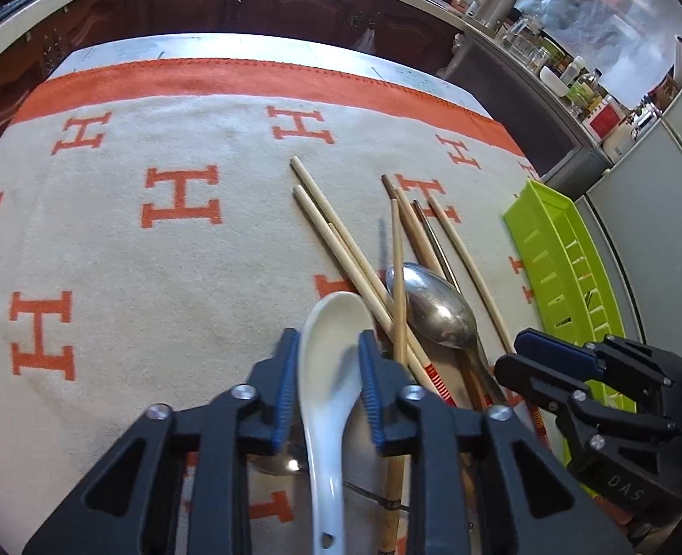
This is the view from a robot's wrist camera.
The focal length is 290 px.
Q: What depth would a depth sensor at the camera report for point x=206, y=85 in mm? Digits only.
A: 183
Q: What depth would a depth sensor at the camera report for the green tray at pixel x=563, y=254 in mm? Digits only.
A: 180
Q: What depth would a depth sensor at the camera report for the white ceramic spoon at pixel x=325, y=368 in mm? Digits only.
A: 118
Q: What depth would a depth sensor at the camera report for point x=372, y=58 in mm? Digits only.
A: 331
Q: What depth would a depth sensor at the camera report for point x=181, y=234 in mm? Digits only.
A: 129
